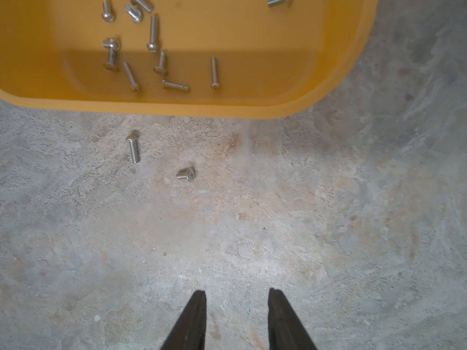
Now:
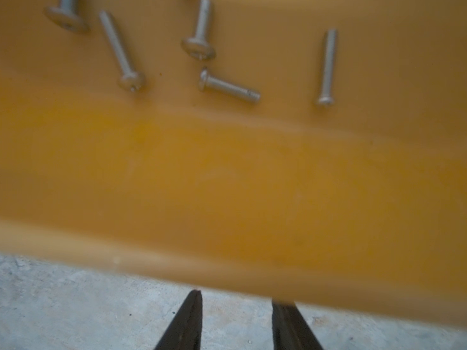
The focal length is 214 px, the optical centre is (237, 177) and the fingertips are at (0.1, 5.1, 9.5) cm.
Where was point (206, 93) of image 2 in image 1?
[166, 90]
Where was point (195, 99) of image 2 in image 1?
[162, 93]
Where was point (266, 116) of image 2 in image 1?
[193, 97]
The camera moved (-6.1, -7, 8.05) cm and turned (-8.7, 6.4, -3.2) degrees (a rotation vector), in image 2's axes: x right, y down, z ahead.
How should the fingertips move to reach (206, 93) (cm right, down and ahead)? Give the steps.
Match in image 1: (166, 90)
Lens distortion: small
With the camera's turn undone = (166, 90) rotated by (8.7, -6.4, 3.2) degrees = (138, 39)
Parallax in x = 138 - 206 = -68 px
Pixels from centre = 138 - 237 = -99 px
Depth = (focal length · move right - pixels from centre · move ahead) / parallax = (214 · (-6.1) - (-99) · 8.05) / (-68) = (-1305.4 - (-796.95)) / (-68) = -508.45 / (-68) = 7.5 cm
Right of the camera ≈ -1.1 cm
Down from the camera ≈ -2.7 cm
From the fingertips = (right, down, depth) - fingertips = (-1.1, -2.7, 7.5) - (0.1, 5.1, 9.5) = (-1.2, -7.8, -2.0) cm
Between the fingers? no
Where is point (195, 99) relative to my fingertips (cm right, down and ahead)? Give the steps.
Match in image 1: (162, 93)
Lens distortion: small
With the camera's turn undone = (162, 93) rotated by (8.7, -6.4, 3.2) degrees = (133, 42)
Parallax in x = 133 - 195 = -62 px
Pixels from centre = 133 - 237 = -104 px
Depth = (focal length · move right - pixels from centre · move ahead) / parallax = (214 · (-6.1) - (-104) · 8.05) / (-62) = (-1305.4 - (-837.2)) / (-62) = -468.2 / (-62) = 7.6 cm
Right of the camera ≈ -1.5 cm
Down from the camera ≈ -2.6 cm
From the fingertips = (right, down, depth) - fingertips = (-1.5, -2.6, 7.6) - (0.1, 5.1, 9.5) = (-1.6, -7.7, -1.9) cm
Between the fingers? no
